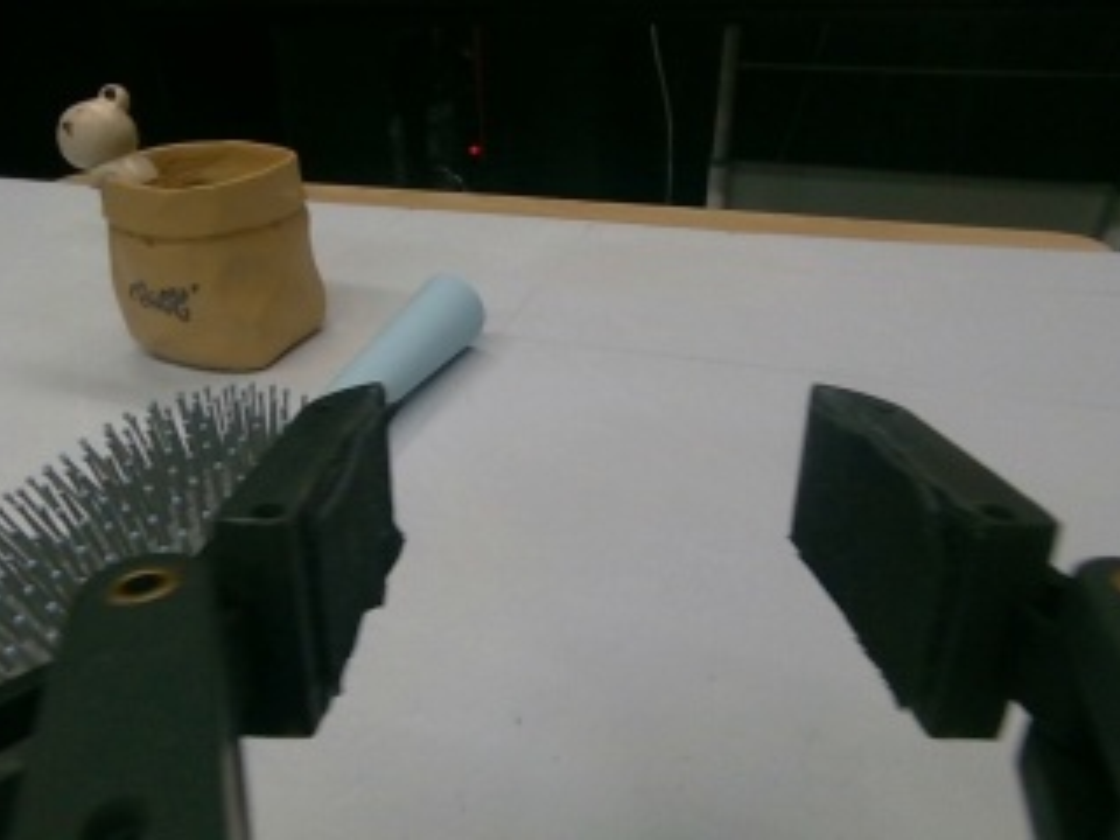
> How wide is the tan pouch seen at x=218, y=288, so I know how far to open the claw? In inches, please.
3.0 in
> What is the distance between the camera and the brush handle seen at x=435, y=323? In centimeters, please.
28.8 cm
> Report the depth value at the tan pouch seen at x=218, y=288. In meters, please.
0.288 m
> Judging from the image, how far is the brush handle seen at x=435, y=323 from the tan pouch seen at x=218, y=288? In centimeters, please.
8.3 cm
